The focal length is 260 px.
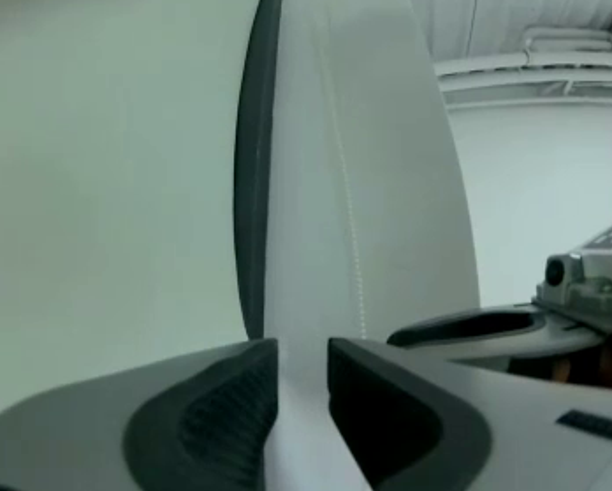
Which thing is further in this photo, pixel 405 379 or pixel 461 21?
pixel 461 21

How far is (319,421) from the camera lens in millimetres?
265

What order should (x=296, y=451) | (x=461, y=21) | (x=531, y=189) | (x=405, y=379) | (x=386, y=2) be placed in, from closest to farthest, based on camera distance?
(x=405, y=379) < (x=296, y=451) < (x=386, y=2) < (x=461, y=21) < (x=531, y=189)

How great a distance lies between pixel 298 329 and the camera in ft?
0.950

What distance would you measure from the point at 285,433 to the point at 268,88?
44.1 cm

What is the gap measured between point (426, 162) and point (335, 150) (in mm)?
109

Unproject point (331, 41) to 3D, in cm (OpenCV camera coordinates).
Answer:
(4.1, -31.6, 34.0)

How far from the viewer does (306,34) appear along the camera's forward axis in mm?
360

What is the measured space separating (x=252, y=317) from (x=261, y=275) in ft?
0.158

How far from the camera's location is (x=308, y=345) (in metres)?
0.282

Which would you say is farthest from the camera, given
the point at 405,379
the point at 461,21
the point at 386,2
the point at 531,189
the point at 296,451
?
the point at 531,189

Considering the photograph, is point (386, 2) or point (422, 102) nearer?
point (422, 102)

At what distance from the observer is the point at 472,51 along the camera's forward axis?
1.475m

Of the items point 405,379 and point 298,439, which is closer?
point 405,379

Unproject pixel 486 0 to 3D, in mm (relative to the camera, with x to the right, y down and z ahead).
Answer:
(1171, -1516, 1069)

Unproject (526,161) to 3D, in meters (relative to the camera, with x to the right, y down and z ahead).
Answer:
(1.620, -0.573, 1.546)

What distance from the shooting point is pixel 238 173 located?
0.305 metres

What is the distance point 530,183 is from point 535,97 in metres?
0.725

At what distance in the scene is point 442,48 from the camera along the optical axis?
149.6 centimetres

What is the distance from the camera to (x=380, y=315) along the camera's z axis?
26.2 cm

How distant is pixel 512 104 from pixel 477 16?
757mm

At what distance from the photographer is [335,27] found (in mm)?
343

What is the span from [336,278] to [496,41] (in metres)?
2.272
